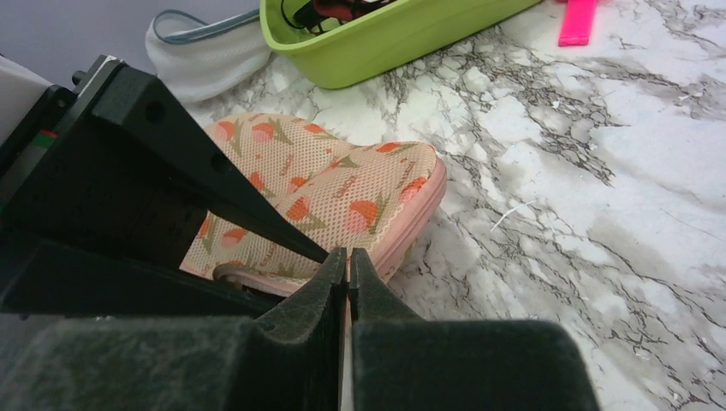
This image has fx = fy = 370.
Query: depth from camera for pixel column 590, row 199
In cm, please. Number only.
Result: 26.0
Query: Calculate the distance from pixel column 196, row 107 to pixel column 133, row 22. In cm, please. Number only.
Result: 20.7
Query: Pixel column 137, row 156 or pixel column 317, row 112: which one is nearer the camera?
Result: pixel column 137, row 156
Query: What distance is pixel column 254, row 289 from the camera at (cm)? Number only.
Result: 18.4
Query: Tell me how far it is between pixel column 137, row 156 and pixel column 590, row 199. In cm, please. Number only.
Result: 27.3
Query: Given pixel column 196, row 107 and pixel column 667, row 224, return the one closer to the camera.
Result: pixel column 667, row 224
